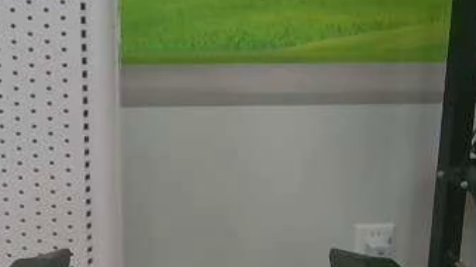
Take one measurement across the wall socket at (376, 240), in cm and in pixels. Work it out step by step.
True span ≈ 8.1 cm
Edges: (355, 240), (393, 240)
Span in the image = 393 - 355 = 38 px
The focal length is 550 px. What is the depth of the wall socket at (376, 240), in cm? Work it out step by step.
Depth = focal length * true span / span in the image = 550 * 8.1 / 38 = 117.2 cm
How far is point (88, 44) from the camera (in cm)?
57.8
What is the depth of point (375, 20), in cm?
109.5
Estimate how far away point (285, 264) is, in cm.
119.4
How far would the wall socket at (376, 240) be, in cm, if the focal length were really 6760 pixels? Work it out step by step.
Depth = focal length * true span / span in the image = 6760 * 8.1 / 38 = 1440.9 cm
